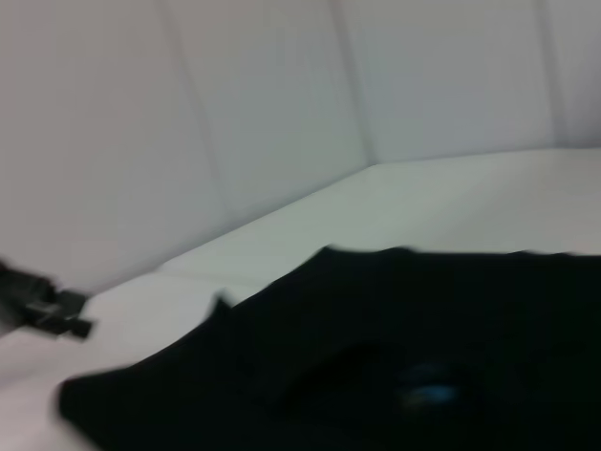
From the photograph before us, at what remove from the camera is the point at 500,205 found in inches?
30.93

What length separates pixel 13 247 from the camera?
2.570ft

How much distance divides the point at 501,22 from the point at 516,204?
15.85 inches

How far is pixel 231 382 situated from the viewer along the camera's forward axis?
480 mm

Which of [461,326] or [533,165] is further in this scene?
[533,165]

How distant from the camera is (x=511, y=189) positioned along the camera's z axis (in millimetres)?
847

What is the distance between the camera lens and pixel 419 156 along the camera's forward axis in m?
1.218

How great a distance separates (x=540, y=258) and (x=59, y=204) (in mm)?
629

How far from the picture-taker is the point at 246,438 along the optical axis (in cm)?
39.8

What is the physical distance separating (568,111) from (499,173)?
167 millimetres

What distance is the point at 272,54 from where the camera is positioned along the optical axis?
1085 millimetres

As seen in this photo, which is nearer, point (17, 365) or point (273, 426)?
point (273, 426)

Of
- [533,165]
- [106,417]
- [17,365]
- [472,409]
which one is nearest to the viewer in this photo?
[472,409]

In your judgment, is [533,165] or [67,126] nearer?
[67,126]

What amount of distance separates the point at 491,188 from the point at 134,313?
1.792ft

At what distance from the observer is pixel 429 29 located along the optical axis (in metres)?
1.096

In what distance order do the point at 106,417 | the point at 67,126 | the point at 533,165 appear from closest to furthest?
the point at 106,417 → the point at 67,126 → the point at 533,165

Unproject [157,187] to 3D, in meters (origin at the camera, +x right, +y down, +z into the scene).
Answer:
(-0.229, -0.060, 0.929)

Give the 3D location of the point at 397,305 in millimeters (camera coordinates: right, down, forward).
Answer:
(92, 76, 550)

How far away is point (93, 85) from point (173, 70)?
14.0 centimetres

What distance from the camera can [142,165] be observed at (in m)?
0.909

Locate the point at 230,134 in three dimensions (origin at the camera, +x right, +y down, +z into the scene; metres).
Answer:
(-0.123, -0.161, 1.024)

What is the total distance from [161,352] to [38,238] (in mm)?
338
